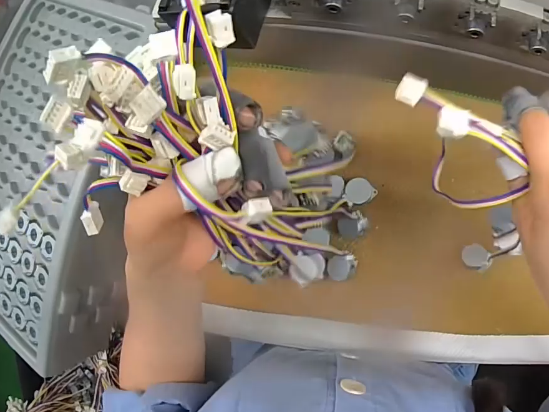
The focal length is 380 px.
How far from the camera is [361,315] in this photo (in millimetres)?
346

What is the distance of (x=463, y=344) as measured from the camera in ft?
1.063

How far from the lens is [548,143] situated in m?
0.149

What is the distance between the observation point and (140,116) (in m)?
0.146

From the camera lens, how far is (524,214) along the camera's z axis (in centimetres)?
16.9

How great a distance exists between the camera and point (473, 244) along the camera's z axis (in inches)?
12.50

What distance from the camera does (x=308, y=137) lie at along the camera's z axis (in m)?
0.281

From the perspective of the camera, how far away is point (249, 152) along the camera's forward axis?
17.1 centimetres

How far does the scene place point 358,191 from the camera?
34.2cm
